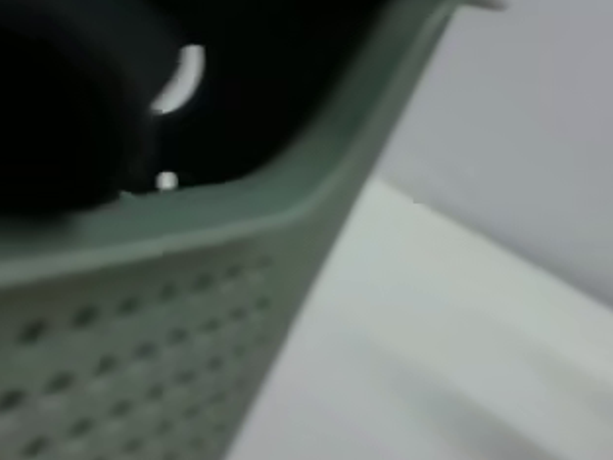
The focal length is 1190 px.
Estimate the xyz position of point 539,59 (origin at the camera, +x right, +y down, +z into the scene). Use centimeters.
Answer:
(16.5, -12.1, 85.2)

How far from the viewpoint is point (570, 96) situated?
0.848m

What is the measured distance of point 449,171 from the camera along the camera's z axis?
86.0 cm

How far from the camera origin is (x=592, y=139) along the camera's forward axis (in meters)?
0.842

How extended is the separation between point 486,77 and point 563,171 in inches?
3.34

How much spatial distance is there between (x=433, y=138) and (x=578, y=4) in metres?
0.135

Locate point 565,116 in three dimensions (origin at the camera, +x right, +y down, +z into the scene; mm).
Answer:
(182, -80, 849)

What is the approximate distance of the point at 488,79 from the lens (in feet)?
2.773

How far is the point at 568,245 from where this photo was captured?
847 millimetres

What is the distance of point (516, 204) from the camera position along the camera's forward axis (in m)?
0.852

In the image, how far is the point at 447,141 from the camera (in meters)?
0.858

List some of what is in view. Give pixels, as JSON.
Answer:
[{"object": "storage box", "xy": [16, 451]}]

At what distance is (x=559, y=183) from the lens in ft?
2.766
